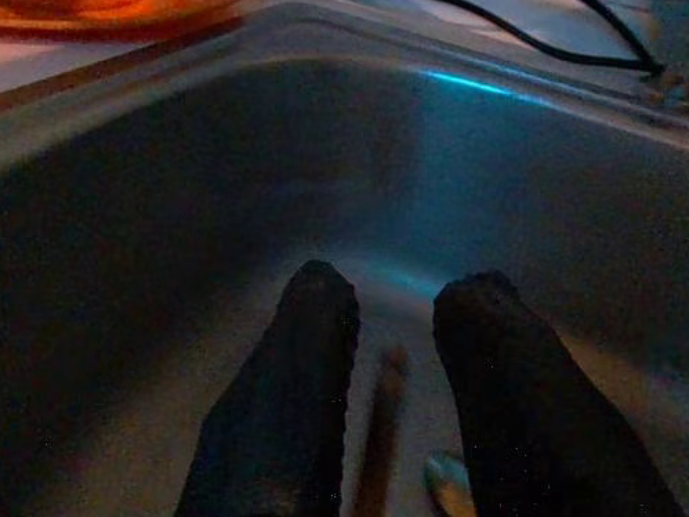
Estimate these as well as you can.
- Is the spot at pixel (417, 80) nearer than 460 mm to the camera or not?
A: Yes
B: No
- A: Yes
- Estimate how far from the lens the spot at pixel (209, 431) is.
A: 19 mm
B: 10 mm
C: 35 mm
D: 65 mm
- D: 65 mm
- Which sits in front relative to the camera, the spot at pixel (211, 40) or the spot at pixel (377, 210)?
A: the spot at pixel (377, 210)
B: the spot at pixel (211, 40)
- B: the spot at pixel (211, 40)
- How far is the spot at pixel (488, 57) from where the picture was taken?
A: 329 mm
B: 209 mm
- A: 329 mm
